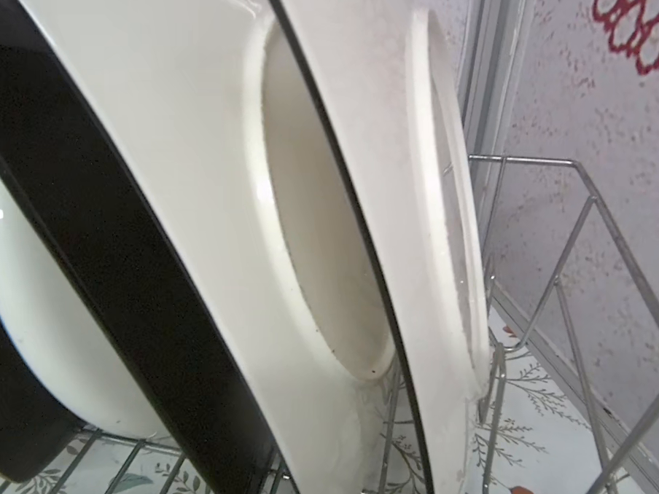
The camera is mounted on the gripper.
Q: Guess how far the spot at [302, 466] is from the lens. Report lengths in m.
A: around 0.169 metres
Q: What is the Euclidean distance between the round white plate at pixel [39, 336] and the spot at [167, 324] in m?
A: around 0.053 metres
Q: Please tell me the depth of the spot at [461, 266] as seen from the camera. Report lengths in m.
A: around 0.178 metres
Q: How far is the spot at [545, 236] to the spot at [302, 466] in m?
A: around 0.352 metres
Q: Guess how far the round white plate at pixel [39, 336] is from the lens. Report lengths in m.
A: around 0.188 metres
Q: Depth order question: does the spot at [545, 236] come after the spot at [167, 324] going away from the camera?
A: yes
